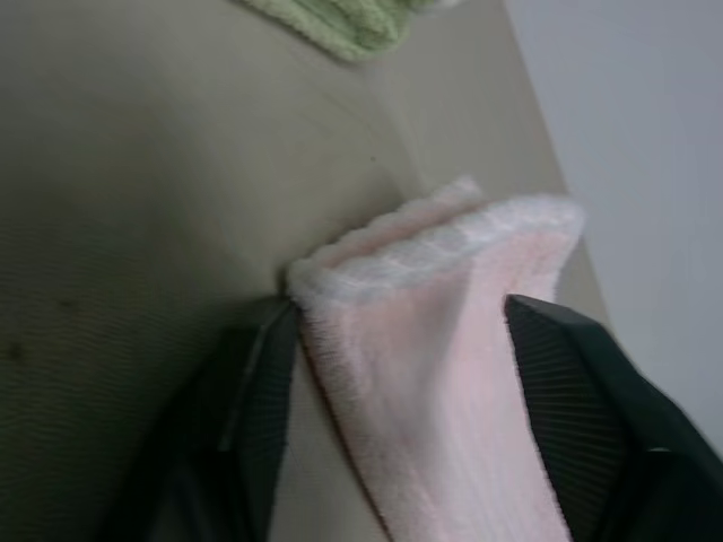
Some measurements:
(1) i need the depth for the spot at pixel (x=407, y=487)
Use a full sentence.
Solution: The camera sees the spot at pixel (x=407, y=487) at a depth of 10.4 cm.
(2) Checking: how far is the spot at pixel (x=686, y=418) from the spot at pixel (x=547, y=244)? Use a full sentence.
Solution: The Euclidean distance from the spot at pixel (x=686, y=418) to the spot at pixel (x=547, y=244) measures 7.6 cm.
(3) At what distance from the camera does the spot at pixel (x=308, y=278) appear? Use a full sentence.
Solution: The picture puts the spot at pixel (x=308, y=278) at a depth of 9.6 cm.
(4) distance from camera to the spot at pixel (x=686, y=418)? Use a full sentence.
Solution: The camera depth at the spot at pixel (x=686, y=418) is 6.2 cm.
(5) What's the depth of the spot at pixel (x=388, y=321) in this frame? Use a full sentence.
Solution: The z-distance from the camera to the spot at pixel (x=388, y=321) is 10.4 cm.
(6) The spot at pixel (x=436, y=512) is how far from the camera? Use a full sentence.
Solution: The spot at pixel (x=436, y=512) has a depth from the camera of 11.1 cm.
